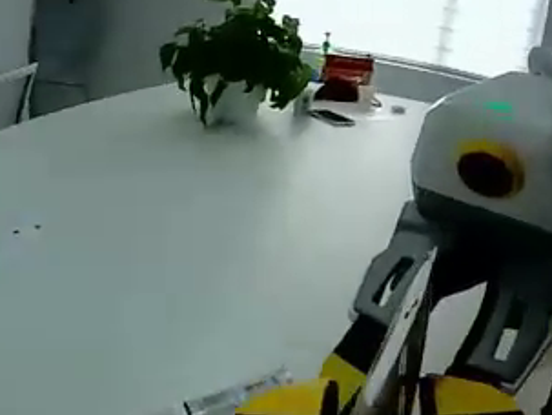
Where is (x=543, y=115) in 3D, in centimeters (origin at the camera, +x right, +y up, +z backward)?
(9.1, 3.3, -10.8)

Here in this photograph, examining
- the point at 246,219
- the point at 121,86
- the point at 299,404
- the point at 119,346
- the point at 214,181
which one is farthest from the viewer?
the point at 121,86

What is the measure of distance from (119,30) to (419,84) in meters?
2.273

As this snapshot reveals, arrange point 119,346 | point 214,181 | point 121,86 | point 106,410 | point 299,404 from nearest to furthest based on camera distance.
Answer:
point 299,404 < point 106,410 < point 119,346 < point 214,181 < point 121,86

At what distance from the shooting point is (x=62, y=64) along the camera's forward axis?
288.5 centimetres

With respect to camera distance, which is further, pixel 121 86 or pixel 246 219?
pixel 121 86

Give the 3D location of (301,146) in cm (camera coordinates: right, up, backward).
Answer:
(5.4, 13.5, -84.6)

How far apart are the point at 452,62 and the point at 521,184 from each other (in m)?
2.333

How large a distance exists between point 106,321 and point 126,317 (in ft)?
0.068

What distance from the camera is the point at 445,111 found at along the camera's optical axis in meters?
0.130

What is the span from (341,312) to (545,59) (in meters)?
0.295

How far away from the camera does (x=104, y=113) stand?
103.2cm

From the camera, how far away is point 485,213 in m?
0.140

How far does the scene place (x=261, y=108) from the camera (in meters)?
1.195

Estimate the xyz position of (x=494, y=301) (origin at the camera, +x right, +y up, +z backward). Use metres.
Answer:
(0.092, -0.042, -0.143)

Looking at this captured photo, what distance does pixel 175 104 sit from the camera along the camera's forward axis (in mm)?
1169

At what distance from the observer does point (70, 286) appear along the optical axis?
0.364m

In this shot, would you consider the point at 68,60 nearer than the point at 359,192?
No

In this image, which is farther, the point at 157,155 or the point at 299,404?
the point at 157,155

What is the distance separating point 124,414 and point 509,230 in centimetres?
27.8

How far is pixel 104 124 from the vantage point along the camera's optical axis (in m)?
0.920

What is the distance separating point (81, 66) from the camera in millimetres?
2836

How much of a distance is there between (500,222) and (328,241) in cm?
35.1
